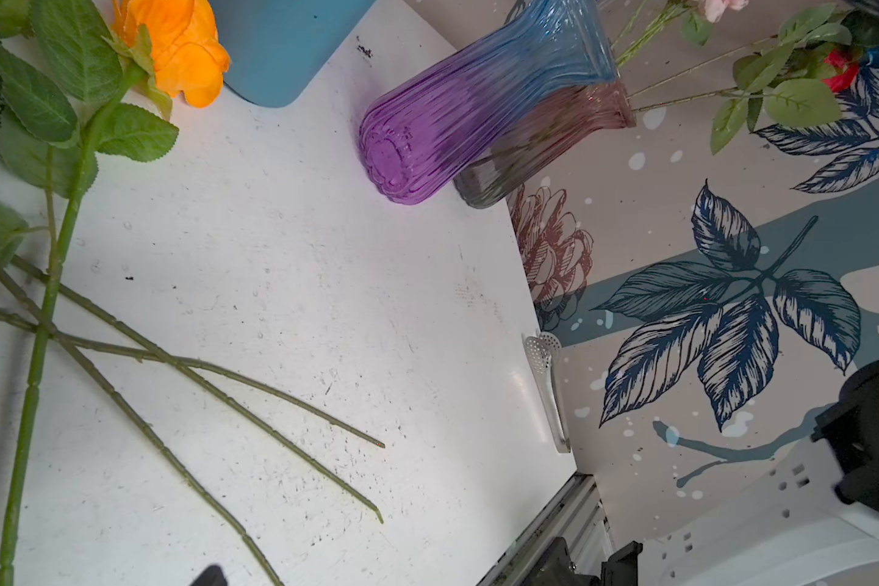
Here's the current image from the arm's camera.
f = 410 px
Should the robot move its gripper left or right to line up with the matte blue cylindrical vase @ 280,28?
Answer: left
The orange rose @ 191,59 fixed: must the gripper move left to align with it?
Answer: yes
